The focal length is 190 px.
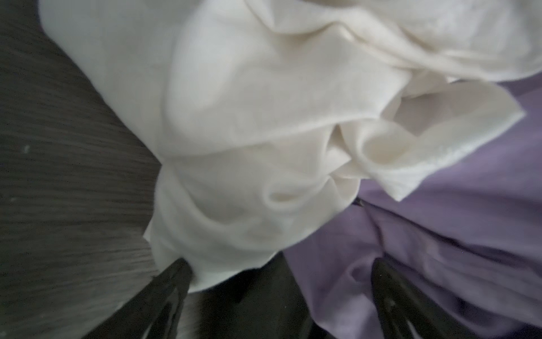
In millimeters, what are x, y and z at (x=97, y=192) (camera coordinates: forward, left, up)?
(104, 97, -14)

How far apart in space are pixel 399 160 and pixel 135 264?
145mm

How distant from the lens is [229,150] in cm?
6.6

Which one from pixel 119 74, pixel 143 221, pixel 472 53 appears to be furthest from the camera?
pixel 143 221

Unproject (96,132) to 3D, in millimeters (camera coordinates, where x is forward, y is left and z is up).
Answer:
(107, 100, 17)

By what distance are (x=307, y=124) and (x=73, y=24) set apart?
123 mm

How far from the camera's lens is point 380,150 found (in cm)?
6.3

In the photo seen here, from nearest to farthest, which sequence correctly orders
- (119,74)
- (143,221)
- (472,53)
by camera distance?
(472,53)
(119,74)
(143,221)

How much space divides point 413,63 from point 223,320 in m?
0.166

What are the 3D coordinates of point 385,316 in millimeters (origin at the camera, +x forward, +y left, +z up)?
(84, -50, -63)

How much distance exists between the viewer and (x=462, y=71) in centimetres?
5.8

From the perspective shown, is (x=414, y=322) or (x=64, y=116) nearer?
(x=414, y=322)

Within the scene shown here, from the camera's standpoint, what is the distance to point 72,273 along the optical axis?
0.307ft

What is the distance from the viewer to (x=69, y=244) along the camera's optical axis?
0.094 metres

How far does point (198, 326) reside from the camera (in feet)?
0.417

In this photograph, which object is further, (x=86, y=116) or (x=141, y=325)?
(x=86, y=116)

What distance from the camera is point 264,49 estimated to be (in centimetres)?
6.3

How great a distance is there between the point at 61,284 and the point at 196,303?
70 mm

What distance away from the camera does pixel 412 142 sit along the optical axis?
6.1cm

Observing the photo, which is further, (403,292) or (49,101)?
(49,101)

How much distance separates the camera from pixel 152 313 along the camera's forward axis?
0.067 meters

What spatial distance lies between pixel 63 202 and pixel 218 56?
10.6 cm
